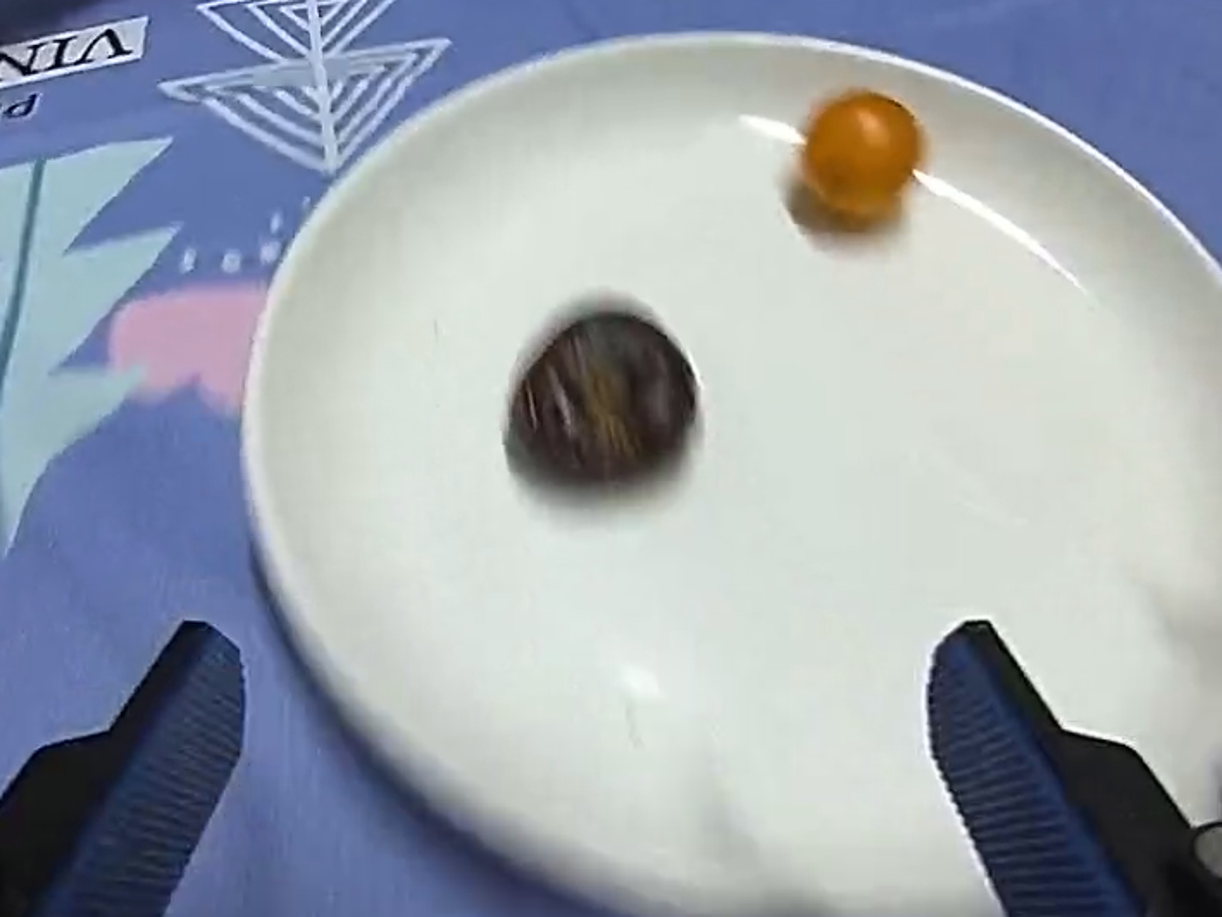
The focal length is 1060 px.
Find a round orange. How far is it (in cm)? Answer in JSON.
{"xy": [860, 152], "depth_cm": 28.6}
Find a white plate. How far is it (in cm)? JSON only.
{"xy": [1014, 409], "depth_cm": 26.2}
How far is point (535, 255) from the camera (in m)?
0.285
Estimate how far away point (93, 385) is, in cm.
26.5
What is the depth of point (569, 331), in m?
0.241
